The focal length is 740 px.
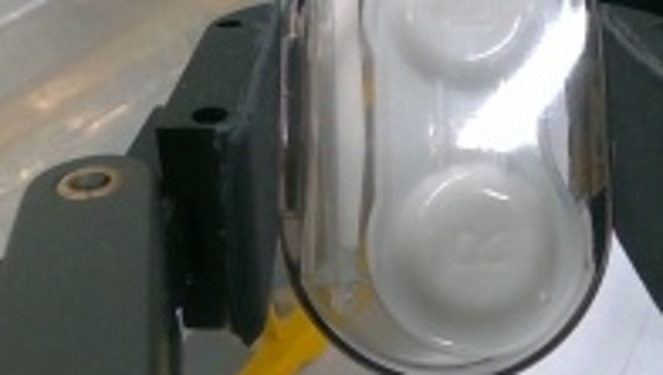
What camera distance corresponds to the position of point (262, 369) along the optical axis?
36.8 centimetres

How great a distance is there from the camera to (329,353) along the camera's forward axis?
0.399 m

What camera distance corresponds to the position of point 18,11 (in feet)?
0.362

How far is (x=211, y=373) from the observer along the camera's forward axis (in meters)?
0.359

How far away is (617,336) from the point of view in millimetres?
377

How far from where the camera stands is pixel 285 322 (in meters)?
0.382

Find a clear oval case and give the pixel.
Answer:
(444, 126)

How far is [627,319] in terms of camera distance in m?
0.385
